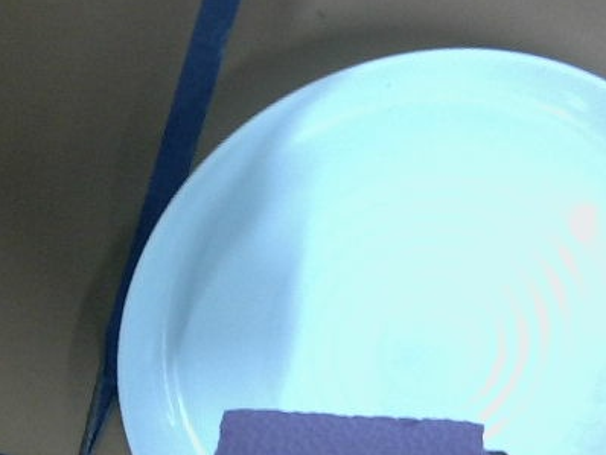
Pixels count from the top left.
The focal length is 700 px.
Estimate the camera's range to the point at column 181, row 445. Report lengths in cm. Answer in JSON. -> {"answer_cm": 21.9}
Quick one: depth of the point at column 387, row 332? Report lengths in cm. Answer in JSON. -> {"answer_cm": 22.0}
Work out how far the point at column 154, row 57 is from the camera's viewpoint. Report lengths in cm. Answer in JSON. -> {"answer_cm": 19.9}
